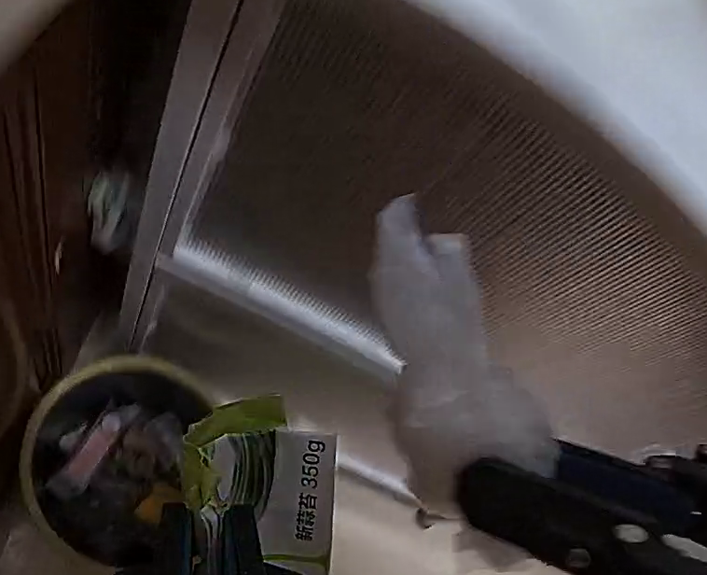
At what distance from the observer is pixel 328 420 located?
0.657 m

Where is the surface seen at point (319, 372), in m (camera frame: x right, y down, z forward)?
(-0.032, 0.081, 0.543)

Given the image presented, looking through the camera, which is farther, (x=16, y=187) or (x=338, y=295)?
(x=338, y=295)

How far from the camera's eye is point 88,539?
55.5 centimetres

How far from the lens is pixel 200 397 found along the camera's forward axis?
60.4 centimetres

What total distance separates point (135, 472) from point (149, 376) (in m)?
0.120

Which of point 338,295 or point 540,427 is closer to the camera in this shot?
point 540,427

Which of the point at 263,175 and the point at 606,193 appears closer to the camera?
the point at 606,193

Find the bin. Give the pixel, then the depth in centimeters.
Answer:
[105,461], 60.0 centimeters

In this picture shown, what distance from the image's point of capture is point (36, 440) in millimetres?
490

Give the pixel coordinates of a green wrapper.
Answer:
(273, 494)

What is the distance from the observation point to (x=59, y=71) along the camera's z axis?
217mm

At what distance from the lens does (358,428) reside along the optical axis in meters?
0.648

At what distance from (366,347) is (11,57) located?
35.3cm

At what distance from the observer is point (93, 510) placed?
569mm

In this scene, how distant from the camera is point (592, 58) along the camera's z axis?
19.2cm

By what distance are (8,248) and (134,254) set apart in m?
0.163

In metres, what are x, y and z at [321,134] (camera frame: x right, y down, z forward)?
(-0.014, -0.080, 0.295)

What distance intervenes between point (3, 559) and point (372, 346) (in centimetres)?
55.6
